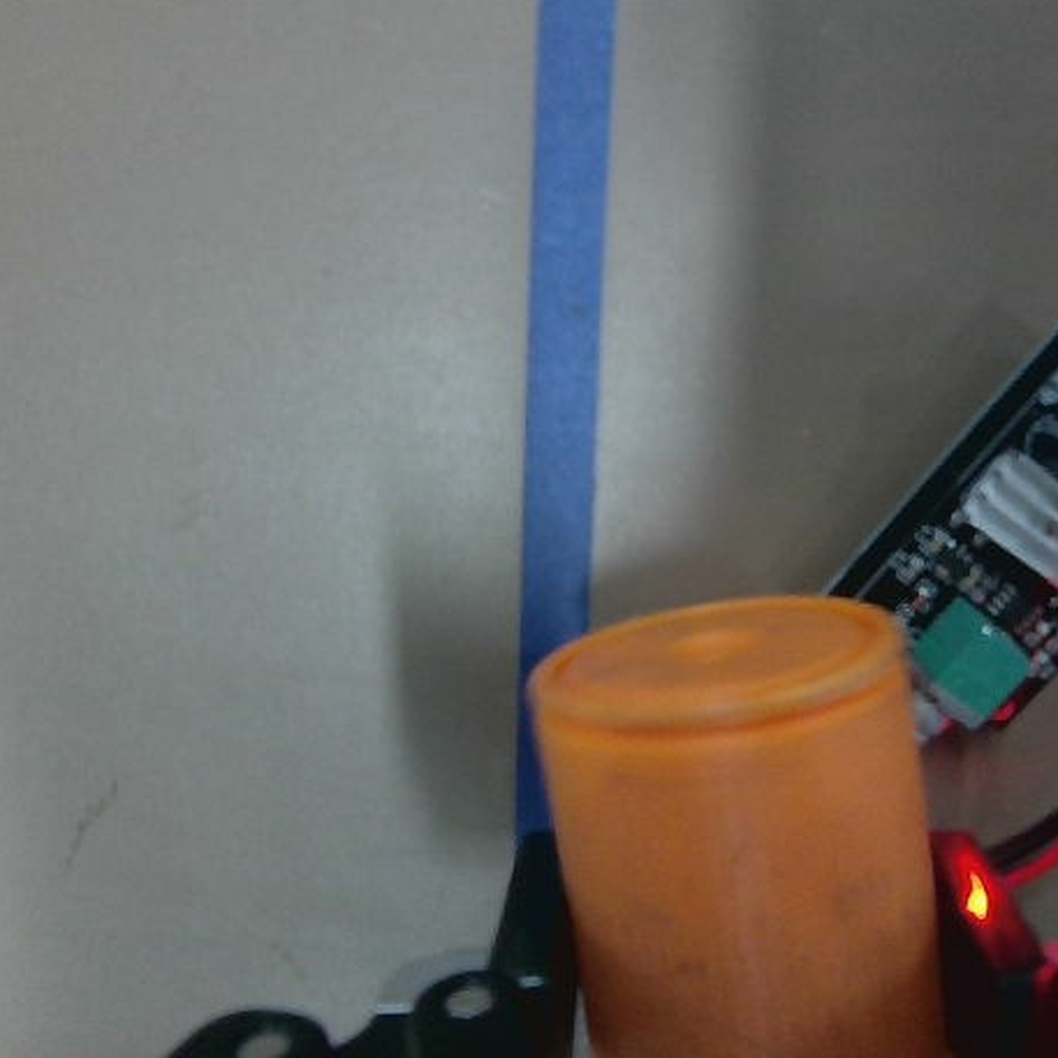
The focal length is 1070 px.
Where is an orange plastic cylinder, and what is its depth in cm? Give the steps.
Location: (735, 785)
Edges: (563, 867), (925, 816)
Span in the image = √((925 − 563)² + (867 − 816)²) = 366 px
True span ≈ 4.2 cm
Distance = focal length × true span / span in the image = 1070 × 4.2 / 366 = 12.3 cm
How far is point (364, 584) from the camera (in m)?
0.16
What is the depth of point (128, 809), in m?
0.17
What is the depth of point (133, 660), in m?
0.16
